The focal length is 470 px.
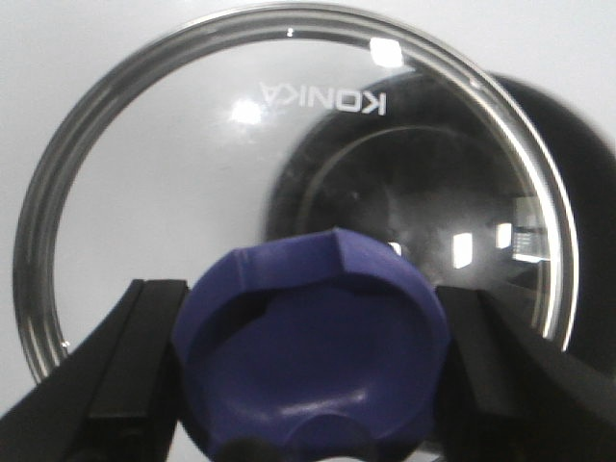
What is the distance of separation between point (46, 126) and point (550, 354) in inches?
12.89

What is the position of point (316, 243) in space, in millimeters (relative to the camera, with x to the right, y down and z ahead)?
(1, 6, 85)

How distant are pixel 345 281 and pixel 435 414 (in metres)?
0.034

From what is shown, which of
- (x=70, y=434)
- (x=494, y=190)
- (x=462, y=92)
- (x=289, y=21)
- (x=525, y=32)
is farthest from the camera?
(x=525, y=32)

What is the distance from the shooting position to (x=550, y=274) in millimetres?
196

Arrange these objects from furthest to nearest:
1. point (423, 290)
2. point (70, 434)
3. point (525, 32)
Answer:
point (525, 32), point (423, 290), point (70, 434)

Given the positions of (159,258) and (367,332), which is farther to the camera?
(159,258)

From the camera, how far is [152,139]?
306 millimetres

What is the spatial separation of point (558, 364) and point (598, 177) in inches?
9.77

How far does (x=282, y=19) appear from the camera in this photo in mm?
181

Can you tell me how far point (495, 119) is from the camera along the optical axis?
204 millimetres

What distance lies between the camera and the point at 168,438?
0.284 ft

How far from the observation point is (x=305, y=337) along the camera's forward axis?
0.092 m

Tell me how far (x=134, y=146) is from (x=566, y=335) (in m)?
0.262

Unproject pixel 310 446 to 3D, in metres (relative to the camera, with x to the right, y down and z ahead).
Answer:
(0.000, 0.043, 0.087)

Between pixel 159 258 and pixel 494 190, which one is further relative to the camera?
pixel 159 258

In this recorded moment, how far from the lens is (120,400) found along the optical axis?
0.075 meters

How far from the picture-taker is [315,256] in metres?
0.084

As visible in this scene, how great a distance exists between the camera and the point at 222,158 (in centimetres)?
30.5

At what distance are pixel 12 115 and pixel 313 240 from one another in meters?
0.310

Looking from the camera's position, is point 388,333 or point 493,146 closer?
point 388,333

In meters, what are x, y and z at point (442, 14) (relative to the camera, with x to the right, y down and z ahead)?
(0.083, -0.121, 0.296)
